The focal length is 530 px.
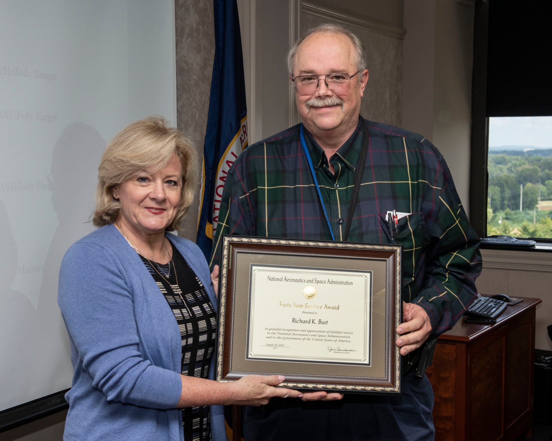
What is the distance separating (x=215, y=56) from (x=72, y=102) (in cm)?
80

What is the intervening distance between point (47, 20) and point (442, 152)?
3.33 m

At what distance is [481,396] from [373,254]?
6.19ft

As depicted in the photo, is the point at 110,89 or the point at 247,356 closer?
the point at 247,356

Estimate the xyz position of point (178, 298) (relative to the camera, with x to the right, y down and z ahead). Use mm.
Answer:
(-248, 201, 1344)

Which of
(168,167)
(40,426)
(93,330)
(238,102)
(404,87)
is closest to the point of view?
(93,330)

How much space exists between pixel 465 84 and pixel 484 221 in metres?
1.21

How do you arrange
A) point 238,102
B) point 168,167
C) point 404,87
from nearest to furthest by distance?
1. point 168,167
2. point 238,102
3. point 404,87

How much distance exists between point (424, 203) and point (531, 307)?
7.43 feet

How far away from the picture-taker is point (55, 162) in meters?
1.87

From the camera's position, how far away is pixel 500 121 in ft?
15.1

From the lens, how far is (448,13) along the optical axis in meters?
4.38

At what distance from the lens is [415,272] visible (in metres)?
1.43

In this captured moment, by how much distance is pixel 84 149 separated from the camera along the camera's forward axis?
1998 millimetres

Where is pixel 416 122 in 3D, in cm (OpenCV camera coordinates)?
(115, -81, 433)

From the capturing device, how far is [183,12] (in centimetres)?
261

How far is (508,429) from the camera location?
306cm

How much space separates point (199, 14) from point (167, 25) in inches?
13.9

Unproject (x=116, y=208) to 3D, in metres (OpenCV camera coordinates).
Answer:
(-0.41, -0.03, 1.35)

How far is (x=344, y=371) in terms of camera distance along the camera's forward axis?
1215 millimetres

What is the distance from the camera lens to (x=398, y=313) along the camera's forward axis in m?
1.24

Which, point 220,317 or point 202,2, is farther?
point 202,2

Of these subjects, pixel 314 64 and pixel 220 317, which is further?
pixel 314 64
